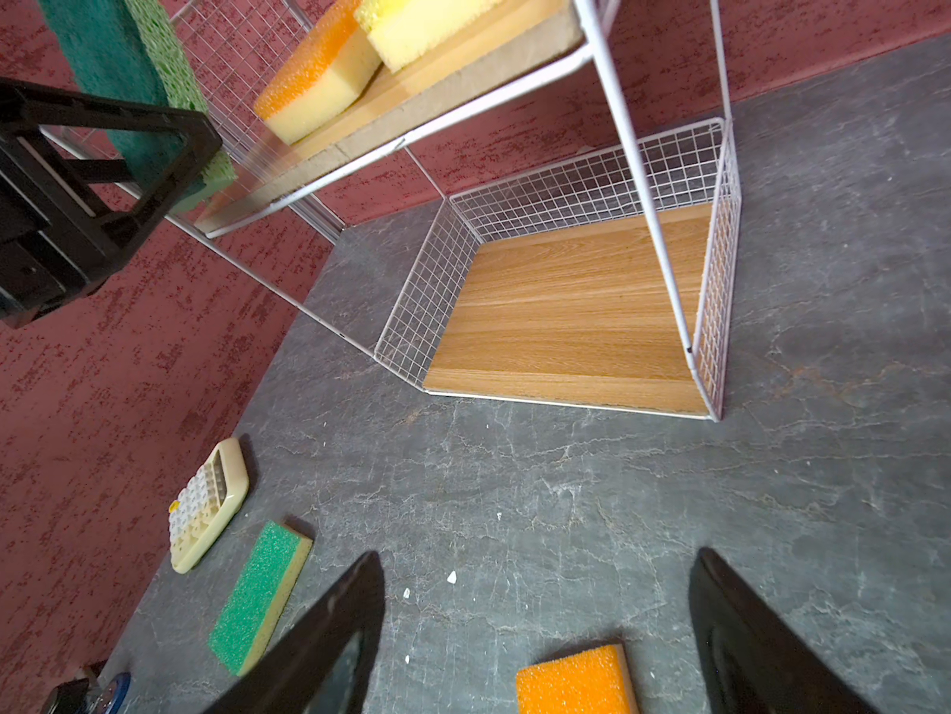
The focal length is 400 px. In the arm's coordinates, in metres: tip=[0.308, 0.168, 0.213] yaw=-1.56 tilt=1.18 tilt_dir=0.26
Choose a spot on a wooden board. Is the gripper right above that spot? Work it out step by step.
Wooden board: pixel (563, 323)
Where the gripper would land: (700, 628)
Gap right in the picture ~ -0.064 m
Gap up in the picture ~ 0.227 m
Picture right, in the arm's axes = (cos(yaw), sin(yaw)) = (cos(-1.56), sin(-1.56)) = (0.011, -1.000)
Picture up, in the arm's axes = (-sin(yaw), cos(yaw)) = (1.000, 0.011)
Move = gap right * picture right + gap up * picture up = -0.064 * (0.011, -1.000) + 0.227 * (1.000, 0.011) = (0.226, 0.066) m
New position = tip + move = (0.308, 0.168) + (0.226, 0.066) = (0.534, 0.234) m
Distance to move = sqrt(0.226**2 + 0.066**2) = 0.235 m
Lined up (within 0.02 m)? 0.235 >= 0.02, so no
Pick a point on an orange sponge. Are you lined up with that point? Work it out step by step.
Orange sponge: pixel (582, 682)
Where the gripper would land: (700, 628)
Gap right in the picture ~ -0.067 m
Gap up in the picture ~ -0.023 m
Picture right, in the arm's axes = (cos(yaw), sin(yaw)) = (cos(-1.56), sin(-1.56)) = (0.011, -1.000)
Picture up, in the arm's axes = (-sin(yaw), cos(yaw)) = (1.000, 0.011)
Move = gap right * picture right + gap up * picture up = -0.067 * (0.011, -1.000) + (-0.023) * (1.000, 0.011) = (-0.024, 0.067) m
New position = tip + move = (0.308, 0.168) + (-0.024, 0.067) = (0.284, 0.235) m
Distance to move = sqrt((-0.024)**2 + 0.067**2) = 0.071 m
Lined up (within 0.02 m)? 0.071 >= 0.02, so no
